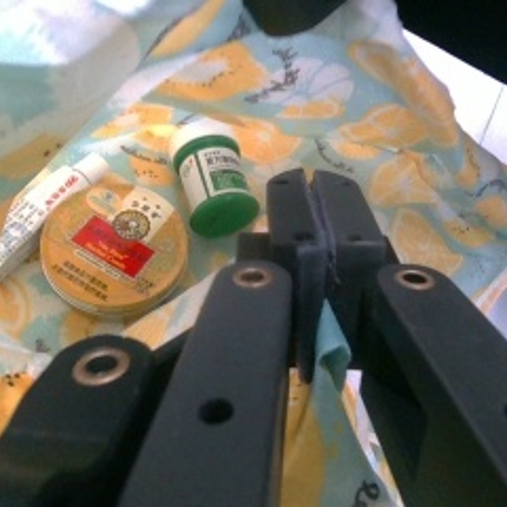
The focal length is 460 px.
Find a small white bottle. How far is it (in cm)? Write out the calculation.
Location: (212, 184)
Edge pixels: (182, 188), (242, 168)
Size in the image = sqrt((242 - 182)^2 + (188 - 168)^2) = 63 px
True size ≈ 3.3 cm
Distance from the camera = focal length * true size / size in the image = 460 * 3.3 / 63 = 24.1 cm
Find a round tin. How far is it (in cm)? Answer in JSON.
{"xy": [115, 248], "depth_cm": 21.6}
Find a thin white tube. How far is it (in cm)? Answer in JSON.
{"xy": [43, 212], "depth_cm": 21.4}
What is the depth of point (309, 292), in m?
0.09
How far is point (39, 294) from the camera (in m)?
0.21
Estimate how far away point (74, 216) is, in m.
0.22
